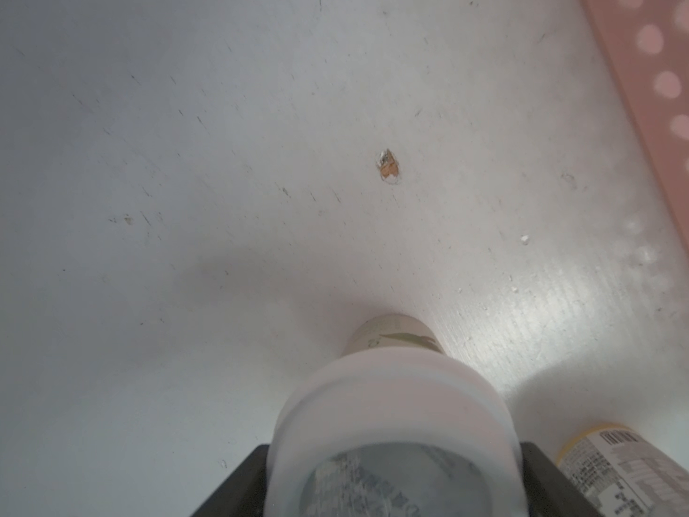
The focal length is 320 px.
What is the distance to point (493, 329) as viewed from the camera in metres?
0.139

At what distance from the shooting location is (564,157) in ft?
0.400

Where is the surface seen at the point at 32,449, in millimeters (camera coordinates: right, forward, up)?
(-160, 178, -93)

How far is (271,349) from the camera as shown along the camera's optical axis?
0.503 ft

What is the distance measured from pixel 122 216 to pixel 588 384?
22.6 centimetres

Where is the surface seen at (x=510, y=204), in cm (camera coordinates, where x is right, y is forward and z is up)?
(7.1, 12.8, 2.1)

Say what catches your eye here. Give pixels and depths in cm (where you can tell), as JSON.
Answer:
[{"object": "yogurt cup", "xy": [390, 399]}, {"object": "table", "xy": [194, 165], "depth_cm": 14.1}]

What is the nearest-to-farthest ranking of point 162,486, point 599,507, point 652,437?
1. point 599,507
2. point 652,437
3. point 162,486

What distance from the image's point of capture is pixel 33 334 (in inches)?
6.48

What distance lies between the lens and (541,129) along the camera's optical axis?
0.121 metres

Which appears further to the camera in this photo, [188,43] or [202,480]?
[202,480]

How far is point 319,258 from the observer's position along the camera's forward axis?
0.142m

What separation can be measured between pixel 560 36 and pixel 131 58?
6.52 inches

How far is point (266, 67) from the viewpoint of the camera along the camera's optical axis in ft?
0.426

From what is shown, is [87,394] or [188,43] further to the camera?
[87,394]

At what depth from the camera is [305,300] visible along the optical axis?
0.481 feet

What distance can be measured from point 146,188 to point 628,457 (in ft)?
0.769
